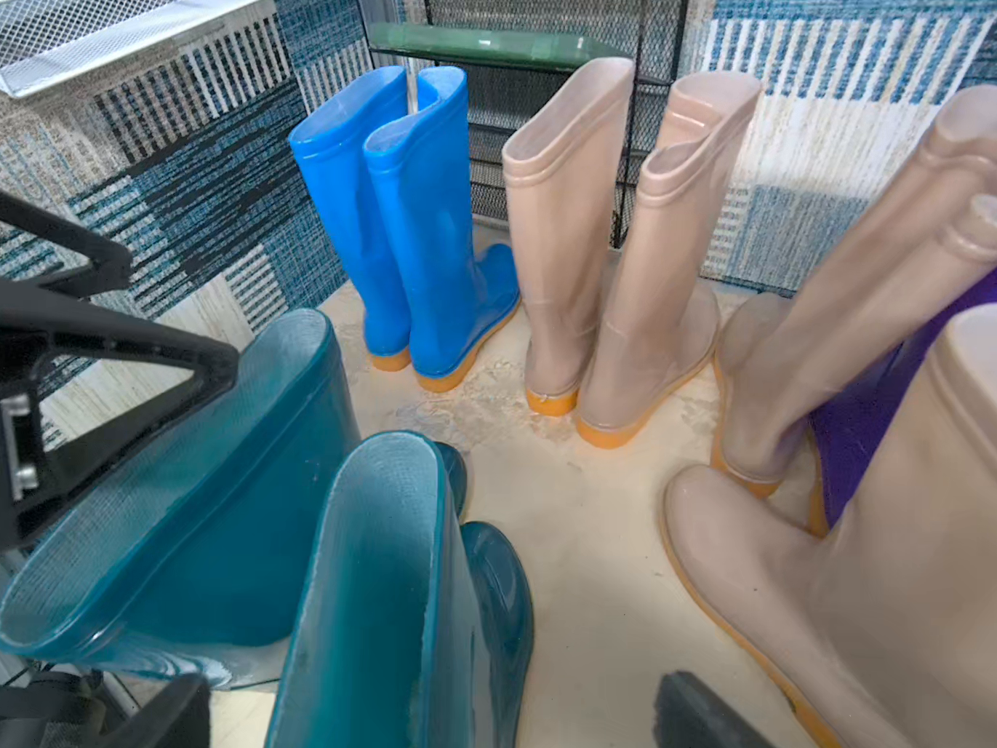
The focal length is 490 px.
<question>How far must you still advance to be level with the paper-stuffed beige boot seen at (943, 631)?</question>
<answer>3.6 in</answer>
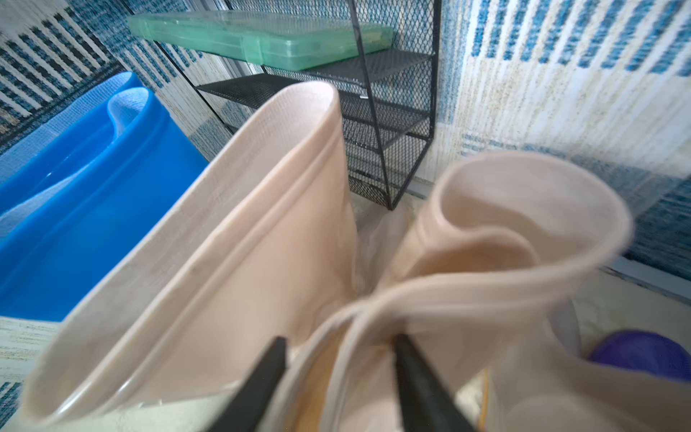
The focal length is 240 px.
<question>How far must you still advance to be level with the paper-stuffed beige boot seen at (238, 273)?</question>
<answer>0.9 in</answer>
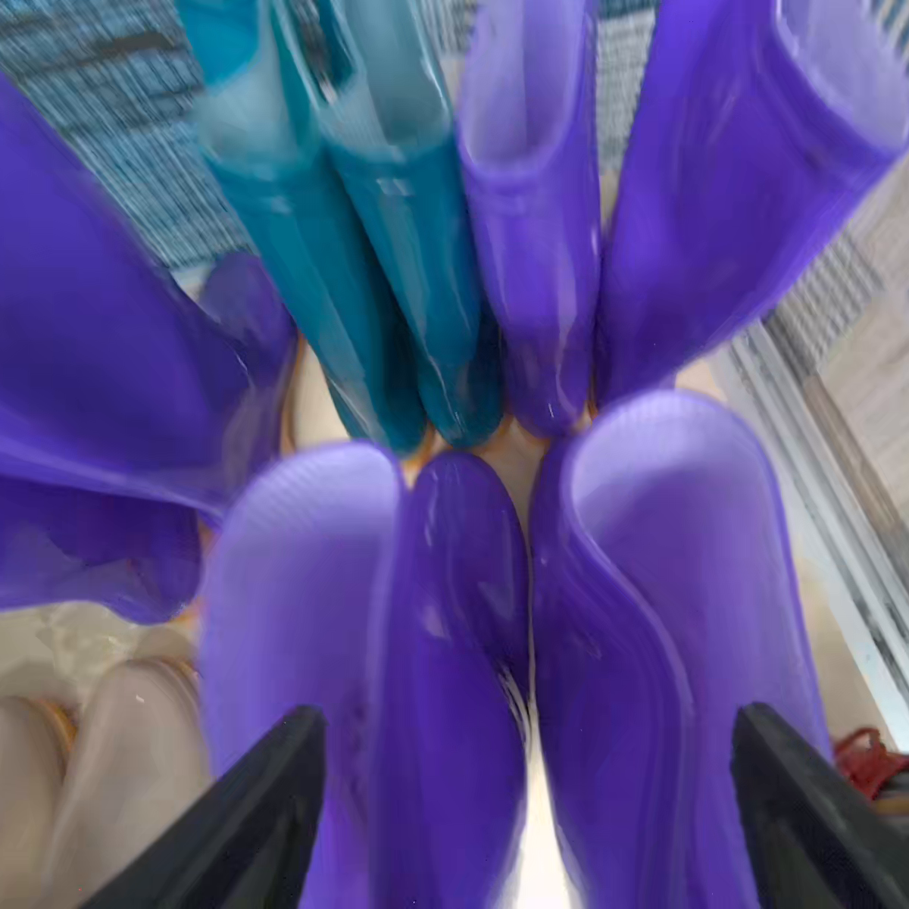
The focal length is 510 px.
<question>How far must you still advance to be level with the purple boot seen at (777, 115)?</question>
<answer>6.0 in</answer>
